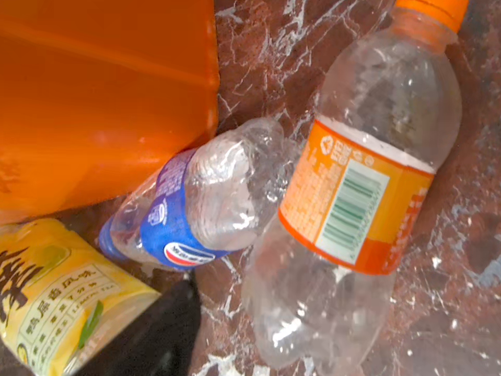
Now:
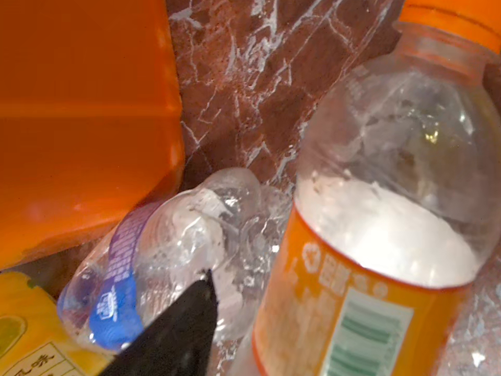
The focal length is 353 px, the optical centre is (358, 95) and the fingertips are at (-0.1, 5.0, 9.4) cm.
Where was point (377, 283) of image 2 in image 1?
[367, 156]
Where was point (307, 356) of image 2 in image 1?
[319, 207]
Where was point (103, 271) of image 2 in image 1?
[150, 196]
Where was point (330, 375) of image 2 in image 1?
[333, 216]
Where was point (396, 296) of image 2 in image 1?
[379, 166]
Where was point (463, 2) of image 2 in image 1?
out of view
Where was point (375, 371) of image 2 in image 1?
[362, 215]
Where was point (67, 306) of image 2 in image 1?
[113, 229]
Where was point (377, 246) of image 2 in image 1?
[368, 140]
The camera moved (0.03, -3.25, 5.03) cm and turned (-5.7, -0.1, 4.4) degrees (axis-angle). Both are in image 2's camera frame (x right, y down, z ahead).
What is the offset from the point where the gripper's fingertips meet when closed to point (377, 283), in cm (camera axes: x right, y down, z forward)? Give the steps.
In image 1: (367, 156)
Lens distortion: small
With the camera's turn undone = (367, 156) rotated by (5.7, 0.1, -4.4) degrees = (371, 119)
Shift in y = 119 − 283 = -164 px
Pixels from centre = 119 − 95 = 24 px
Depth = (focal length × move down − pixels from centre × move ahead) ÷ shift = (353 × (-3.25) − 24 × 5.03) ÷ (-164) = (-1147.25 − 120.72) ÷ (-164) = -1267.97 ÷ (-164) = 7.7 cm
Right of the camera ≈ 0.4 cm
Down from the camera ≈ 3.9 cm
Offset = (right, down, depth) − fingertips = (0.4, 3.9, 7.7) − (-0.1, 5.0, 9.4) = (0.5, -1.1, -1.7) cm
Would closing now pinch that exact spot? no
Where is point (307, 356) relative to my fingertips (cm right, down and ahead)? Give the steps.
In image 1: (319, 207)
Lens distortion: small
With the camera's turn undone = (319, 207) rotated by (5.7, 0.1, -4.4) degrees = (328, 172)
Shift in y = 172 − 356 = -184 px
Pixels from centre = 172 − 95 = 77 px
Depth = (focal length × move down − pixels from centre × move ahead) ÷ shift = (353 × (-3.25) − 77 × 5.03) ÷ (-184) = (-1147.25 − 387.31) ÷ (-184) = -1534.56 ÷ (-184) = 8.3 cm
Right of the camera ≈ -1.2 cm
Down from the camera ≈ 5.8 cm
Offset = (right, down, depth) − fingertips = (-1.2, 5.8, 8.3) − (-0.1, 5.0, 9.4) = (-1.1, 0.8, -1.1) cm
Would closing now pinch that exact spot? yes
